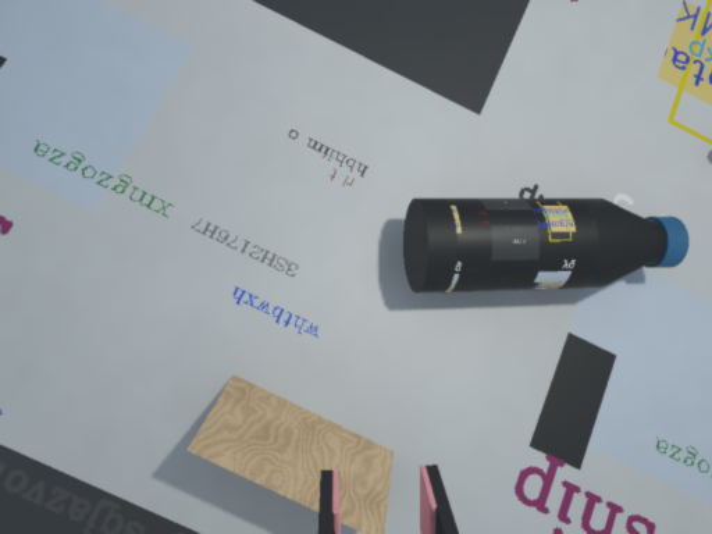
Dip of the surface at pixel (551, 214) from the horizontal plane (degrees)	24
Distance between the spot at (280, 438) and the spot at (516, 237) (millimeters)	156
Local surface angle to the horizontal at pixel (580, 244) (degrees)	14
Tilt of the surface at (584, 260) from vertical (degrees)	56
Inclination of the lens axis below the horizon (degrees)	76
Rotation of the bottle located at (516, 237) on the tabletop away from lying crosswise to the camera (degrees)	3
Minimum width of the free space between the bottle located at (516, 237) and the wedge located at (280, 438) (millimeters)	83
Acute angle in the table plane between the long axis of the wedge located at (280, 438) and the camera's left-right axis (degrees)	25
